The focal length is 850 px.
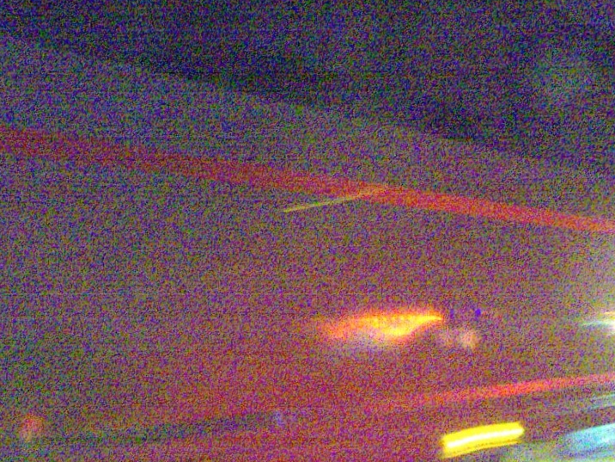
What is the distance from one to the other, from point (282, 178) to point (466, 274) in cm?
124

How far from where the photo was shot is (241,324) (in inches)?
114

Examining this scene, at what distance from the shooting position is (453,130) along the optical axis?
3.95 meters

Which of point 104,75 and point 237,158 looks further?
point 237,158

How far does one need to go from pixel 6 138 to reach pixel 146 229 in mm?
555

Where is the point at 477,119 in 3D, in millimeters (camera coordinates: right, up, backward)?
(742, 472, -3974)

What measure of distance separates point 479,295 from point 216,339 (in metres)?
1.64

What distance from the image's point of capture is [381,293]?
11.4 feet

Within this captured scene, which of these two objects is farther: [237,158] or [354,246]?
[354,246]

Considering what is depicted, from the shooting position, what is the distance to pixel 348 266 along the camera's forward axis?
332 cm

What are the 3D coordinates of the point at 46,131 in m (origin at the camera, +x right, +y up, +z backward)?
(-0.73, 0.27, -2.34)

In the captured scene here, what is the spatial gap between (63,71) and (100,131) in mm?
194

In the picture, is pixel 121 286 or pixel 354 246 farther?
pixel 354 246

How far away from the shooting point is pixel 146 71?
262cm

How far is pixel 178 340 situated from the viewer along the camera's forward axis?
2.67m

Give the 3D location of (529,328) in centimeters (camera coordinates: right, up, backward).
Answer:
(107, -47, -436)

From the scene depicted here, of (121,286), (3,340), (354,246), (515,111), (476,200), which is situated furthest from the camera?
(515,111)

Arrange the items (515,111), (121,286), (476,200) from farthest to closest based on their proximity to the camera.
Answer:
1. (515,111)
2. (476,200)
3. (121,286)

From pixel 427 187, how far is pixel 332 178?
2.01ft

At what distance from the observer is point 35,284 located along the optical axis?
229 cm

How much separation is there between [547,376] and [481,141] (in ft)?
3.96

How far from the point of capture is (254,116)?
298 centimetres

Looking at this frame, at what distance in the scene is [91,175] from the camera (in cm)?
247
